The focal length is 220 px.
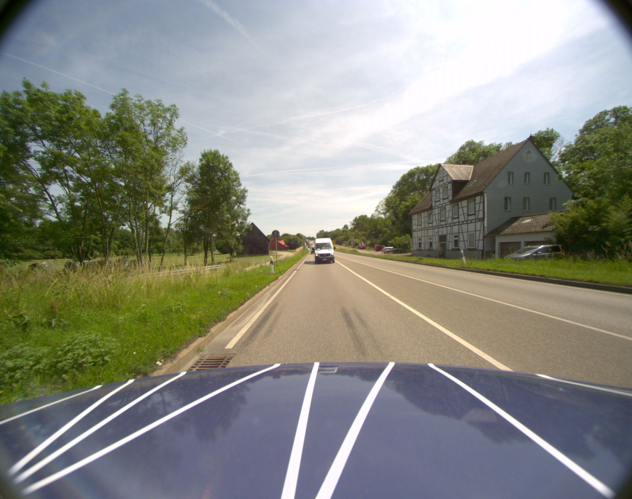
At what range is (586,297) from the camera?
637 centimetres

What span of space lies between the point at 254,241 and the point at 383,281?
65.2 m

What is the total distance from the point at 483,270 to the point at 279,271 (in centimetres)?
1097

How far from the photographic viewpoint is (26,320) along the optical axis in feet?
13.6

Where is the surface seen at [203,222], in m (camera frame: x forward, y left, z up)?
(26.33, 13.51, 3.55)

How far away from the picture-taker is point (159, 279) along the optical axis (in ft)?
23.1

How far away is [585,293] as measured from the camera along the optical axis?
6.89 meters

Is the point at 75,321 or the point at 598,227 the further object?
the point at 598,227

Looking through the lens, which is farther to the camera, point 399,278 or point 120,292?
point 399,278

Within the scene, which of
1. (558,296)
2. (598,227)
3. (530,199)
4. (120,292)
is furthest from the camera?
(530,199)

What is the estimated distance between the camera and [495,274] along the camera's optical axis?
10.5 metres

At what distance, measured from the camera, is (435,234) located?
35.3 m

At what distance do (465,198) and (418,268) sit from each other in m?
19.6

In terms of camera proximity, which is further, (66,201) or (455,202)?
(455,202)

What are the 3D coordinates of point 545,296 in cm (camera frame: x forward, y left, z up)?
(672, -690, -134)

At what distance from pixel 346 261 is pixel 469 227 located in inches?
690

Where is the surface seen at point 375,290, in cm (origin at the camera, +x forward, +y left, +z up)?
(840, -221, -144)

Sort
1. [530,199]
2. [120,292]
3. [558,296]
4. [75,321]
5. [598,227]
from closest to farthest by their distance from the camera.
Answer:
[75,321] < [120,292] < [558,296] < [598,227] < [530,199]

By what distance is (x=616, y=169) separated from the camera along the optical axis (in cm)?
2090

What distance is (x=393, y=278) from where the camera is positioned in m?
11.0

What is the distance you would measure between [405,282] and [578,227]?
730 inches

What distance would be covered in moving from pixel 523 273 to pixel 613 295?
10.7 feet

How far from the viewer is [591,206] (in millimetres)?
17238
